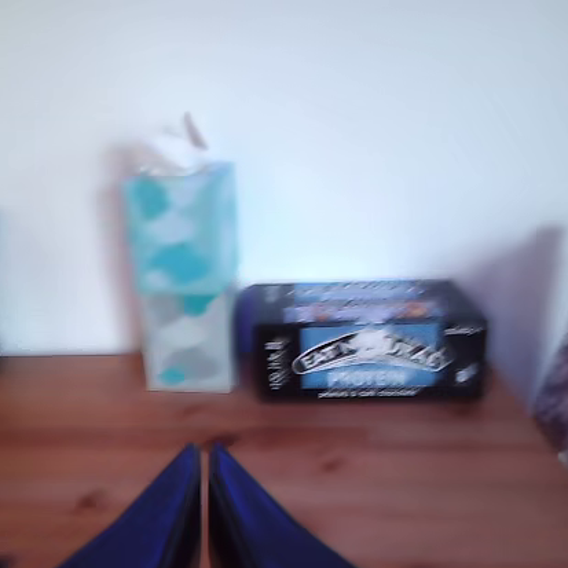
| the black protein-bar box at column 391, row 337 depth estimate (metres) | 0.631 |
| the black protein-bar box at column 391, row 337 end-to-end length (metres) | 0.229 |
